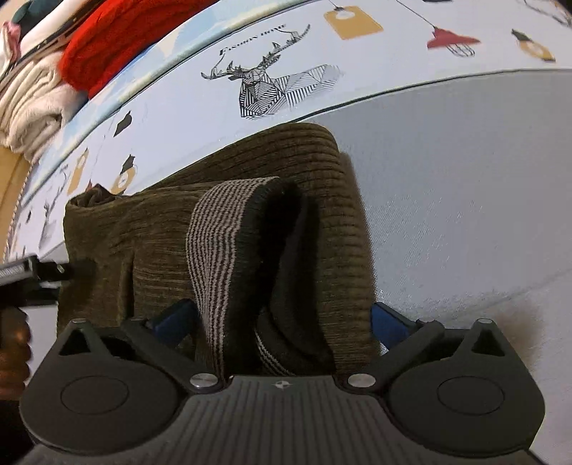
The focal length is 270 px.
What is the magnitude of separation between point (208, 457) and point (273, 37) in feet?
1.501

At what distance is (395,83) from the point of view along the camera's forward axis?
21.2 centimetres

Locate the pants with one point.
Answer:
[150,243]

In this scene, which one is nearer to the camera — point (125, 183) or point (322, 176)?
point (322, 176)

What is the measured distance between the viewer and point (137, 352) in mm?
69

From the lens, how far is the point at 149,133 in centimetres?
35.8

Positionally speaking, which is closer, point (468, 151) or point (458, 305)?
point (458, 305)

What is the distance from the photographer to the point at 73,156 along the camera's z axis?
20.96 inches

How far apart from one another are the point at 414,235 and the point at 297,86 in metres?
0.204

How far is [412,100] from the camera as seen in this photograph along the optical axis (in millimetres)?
198

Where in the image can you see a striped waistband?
[221, 250]

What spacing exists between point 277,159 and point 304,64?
0.647 feet

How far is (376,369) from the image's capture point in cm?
6.2

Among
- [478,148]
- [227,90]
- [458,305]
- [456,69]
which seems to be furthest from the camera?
[227,90]

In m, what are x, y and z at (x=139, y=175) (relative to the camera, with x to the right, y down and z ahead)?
(-0.198, -0.089, 0.325)

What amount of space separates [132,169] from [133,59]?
594 mm

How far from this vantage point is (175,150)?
307 mm

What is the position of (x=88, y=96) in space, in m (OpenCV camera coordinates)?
(-0.706, -0.522, 0.675)

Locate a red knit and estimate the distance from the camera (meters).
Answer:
[117,43], 0.532 meters

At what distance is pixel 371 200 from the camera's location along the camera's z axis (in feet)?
0.609
